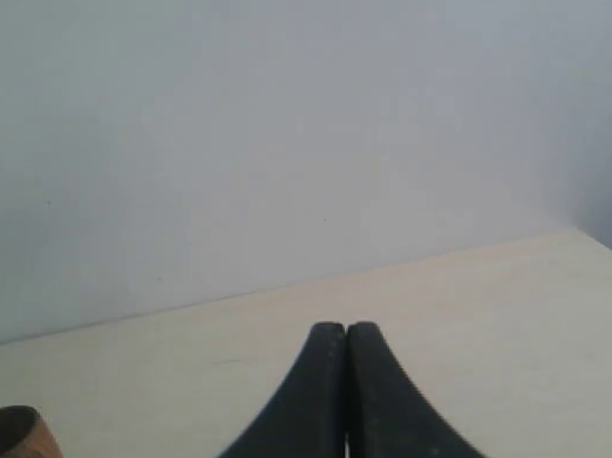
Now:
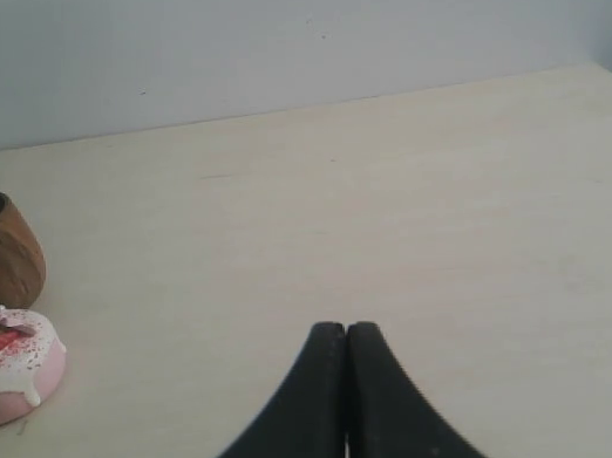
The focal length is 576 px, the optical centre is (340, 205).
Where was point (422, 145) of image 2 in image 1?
[422, 321]
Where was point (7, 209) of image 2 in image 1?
[37, 425]
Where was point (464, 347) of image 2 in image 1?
out of view
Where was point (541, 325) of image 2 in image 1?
out of view
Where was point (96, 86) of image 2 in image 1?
[117, 275]
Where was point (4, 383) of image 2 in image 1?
out of view
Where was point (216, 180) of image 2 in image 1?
[228, 367]
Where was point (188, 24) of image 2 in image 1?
[202, 217]
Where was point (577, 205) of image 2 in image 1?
[572, 386]
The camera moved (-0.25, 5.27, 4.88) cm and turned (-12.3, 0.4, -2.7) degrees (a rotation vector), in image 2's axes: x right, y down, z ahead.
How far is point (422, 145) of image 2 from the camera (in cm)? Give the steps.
Match in image 1: (422, 321)
Lens distortion: small
Corrected for the turn = (422, 321) rotated by (12.3, -0.4, 2.7) degrees = (414, 199)
Parallax in y = 199 − 145 = 54 px
Pixels from centre = 199 − 205 = -6 px
Depth = (focal length × move down − pixels from centre × move ahead) ÷ parallax = (576 × 5.27 − (-6) × 4.88) ÷ 54 = (3035.52 − (-29.28)) ÷ 54 = 3064.8 ÷ 54 = 56.8 cm
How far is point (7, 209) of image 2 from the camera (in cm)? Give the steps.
Match in image 1: (37, 425)
Lens distortion: small
Corrected for the turn = (37, 425) rotated by (12.3, -0.4, 2.7) degrees = (41, 279)
Parallax in y = 279 − 209 = 70 px
Pixels from centre = 279 − 205 = 74 px
Depth = (focal length × move down − pixels from centre × move ahead) ÷ parallax = (576 × 5.27 − 74 × 4.88) ÷ 70 = (3035.52 − 361.12) ÷ 70 = 2674.4 ÷ 70 = 38.2 cm
